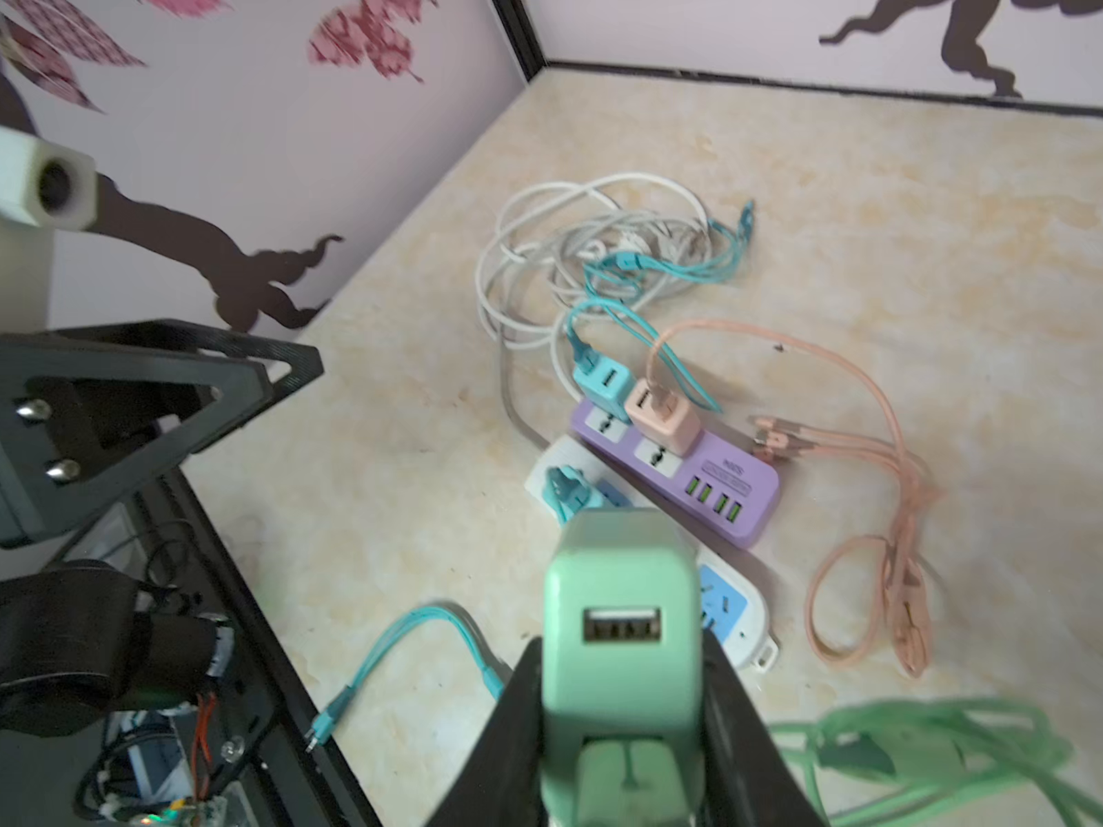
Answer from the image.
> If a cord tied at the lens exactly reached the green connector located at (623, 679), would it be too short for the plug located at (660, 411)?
yes
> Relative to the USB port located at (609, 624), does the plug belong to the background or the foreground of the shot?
the background
